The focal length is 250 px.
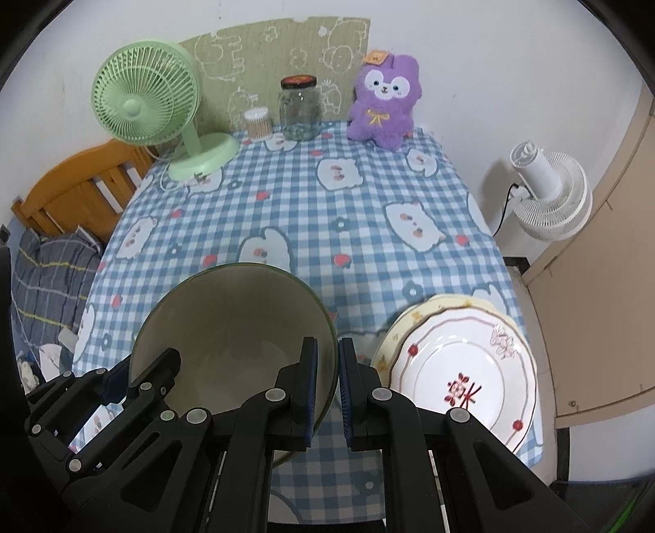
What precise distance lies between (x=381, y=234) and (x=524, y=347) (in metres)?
0.24

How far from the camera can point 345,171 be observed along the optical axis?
421mm

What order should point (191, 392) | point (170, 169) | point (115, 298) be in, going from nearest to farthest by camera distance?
point (191, 392) → point (115, 298) → point (170, 169)

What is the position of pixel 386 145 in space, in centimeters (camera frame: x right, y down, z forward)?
(12.5, -27.9, 45.4)

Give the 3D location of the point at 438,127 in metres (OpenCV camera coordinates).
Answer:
(0.296, -0.403, 0.524)

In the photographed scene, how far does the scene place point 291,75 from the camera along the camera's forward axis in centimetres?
40.8

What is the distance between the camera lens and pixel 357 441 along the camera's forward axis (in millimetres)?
65

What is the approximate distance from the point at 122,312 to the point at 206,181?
28.6 cm

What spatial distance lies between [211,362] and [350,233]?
0.26 meters

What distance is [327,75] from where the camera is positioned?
41.5cm

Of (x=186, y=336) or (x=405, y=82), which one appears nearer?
(x=186, y=336)

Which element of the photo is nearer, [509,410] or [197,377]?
[197,377]

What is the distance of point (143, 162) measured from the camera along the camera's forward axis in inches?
19.37

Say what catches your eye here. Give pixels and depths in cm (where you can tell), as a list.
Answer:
- white floor fan (544, 192)
- yellow plate (414, 317): 24.3 cm

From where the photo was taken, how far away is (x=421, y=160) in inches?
16.98

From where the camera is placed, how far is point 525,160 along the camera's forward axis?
41.4 centimetres

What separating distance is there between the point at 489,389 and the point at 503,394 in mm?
20

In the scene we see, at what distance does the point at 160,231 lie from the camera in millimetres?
363
